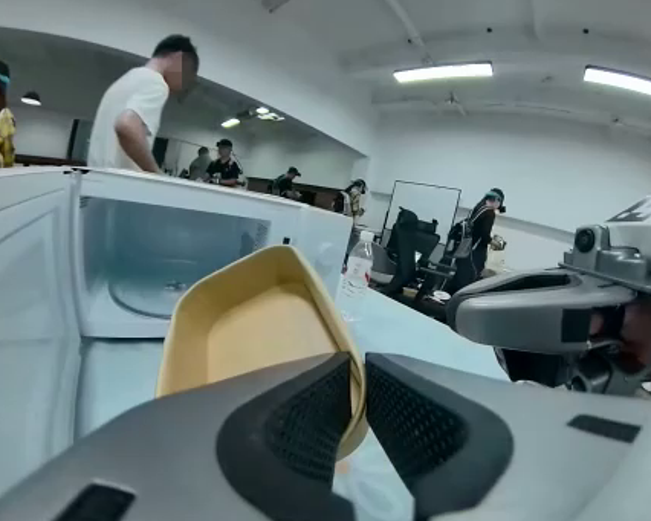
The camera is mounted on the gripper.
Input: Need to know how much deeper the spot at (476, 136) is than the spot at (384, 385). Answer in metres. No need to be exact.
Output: 2.7 m
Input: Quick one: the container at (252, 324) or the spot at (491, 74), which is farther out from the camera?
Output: the spot at (491, 74)
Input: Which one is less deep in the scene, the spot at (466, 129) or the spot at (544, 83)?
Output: the spot at (544, 83)
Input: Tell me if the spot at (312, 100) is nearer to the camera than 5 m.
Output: yes
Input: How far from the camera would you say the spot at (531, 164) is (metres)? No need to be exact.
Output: 2.3 m
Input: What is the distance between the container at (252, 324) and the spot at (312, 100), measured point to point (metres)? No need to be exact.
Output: 3.7 m
